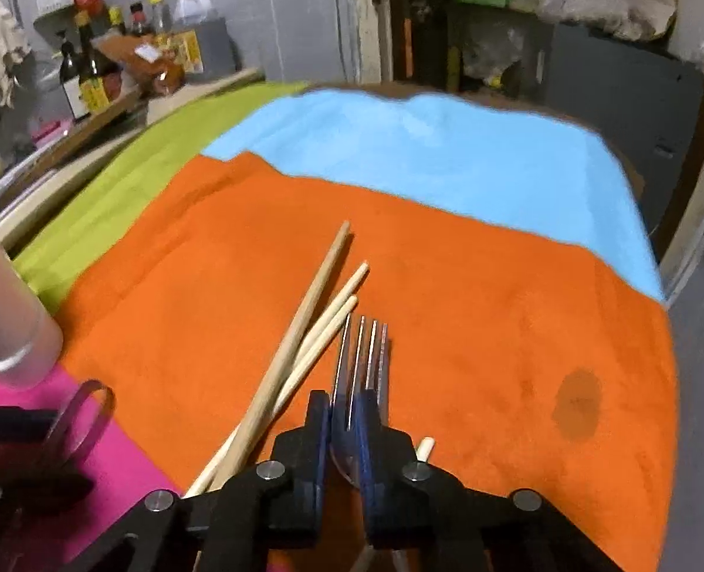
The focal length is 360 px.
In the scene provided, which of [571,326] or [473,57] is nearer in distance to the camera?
[571,326]

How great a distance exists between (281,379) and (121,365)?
0.087 m

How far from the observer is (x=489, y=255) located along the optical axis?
0.175m

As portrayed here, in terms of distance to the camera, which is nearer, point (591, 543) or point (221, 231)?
point (591, 543)

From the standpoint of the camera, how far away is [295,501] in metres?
0.066

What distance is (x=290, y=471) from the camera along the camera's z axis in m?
0.075

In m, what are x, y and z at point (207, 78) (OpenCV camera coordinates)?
(-0.278, -0.415, 0.586)

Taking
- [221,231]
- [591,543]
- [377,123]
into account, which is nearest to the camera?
[591,543]

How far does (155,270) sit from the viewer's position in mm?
191

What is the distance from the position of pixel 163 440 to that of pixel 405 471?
10.4 centimetres

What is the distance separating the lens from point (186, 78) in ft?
1.999

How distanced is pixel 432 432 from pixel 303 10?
0.708 m

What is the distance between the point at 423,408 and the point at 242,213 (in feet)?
0.521

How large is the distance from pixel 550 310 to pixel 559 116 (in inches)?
10.00

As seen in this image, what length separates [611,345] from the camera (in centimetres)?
13.3

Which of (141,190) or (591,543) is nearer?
(591,543)

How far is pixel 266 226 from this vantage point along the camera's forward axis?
207 mm

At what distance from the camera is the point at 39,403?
13.3 centimetres

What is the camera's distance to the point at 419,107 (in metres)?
0.298

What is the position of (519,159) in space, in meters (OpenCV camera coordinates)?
(0.122, -0.094, 0.232)

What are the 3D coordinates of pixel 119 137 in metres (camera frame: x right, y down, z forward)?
(-0.341, -0.227, 0.423)

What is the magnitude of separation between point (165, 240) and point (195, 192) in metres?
0.046

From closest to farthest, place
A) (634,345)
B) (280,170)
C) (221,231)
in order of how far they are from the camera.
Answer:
(634,345) < (221,231) < (280,170)
